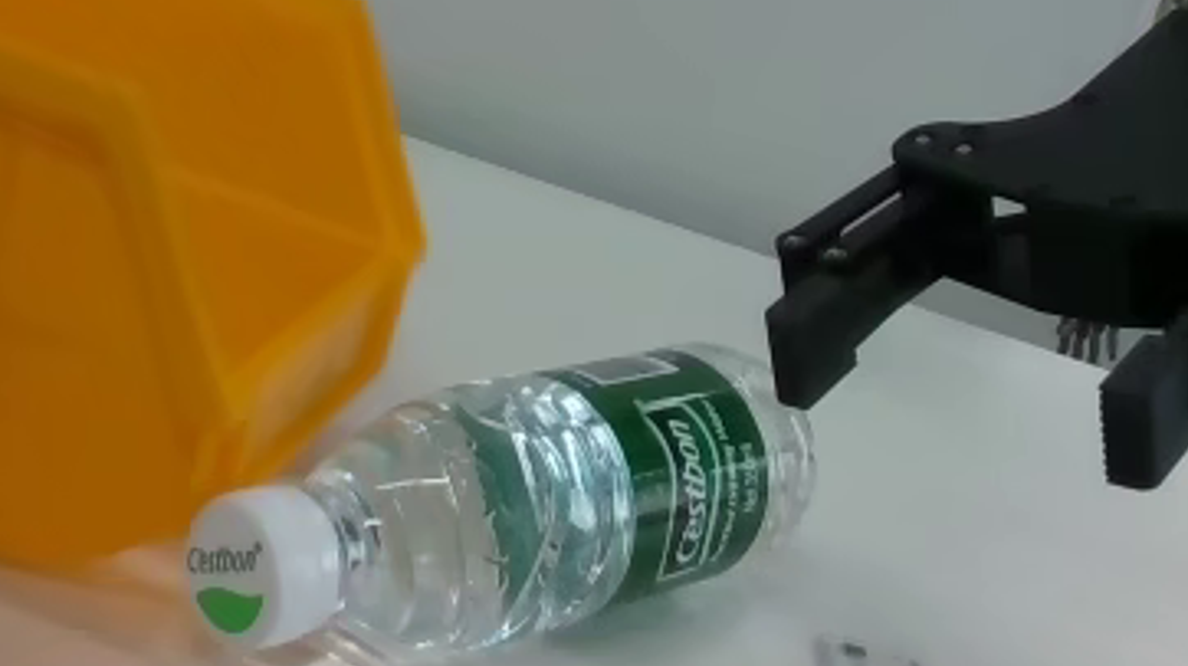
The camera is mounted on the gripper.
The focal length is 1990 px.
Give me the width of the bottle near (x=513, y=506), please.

59 millimeters

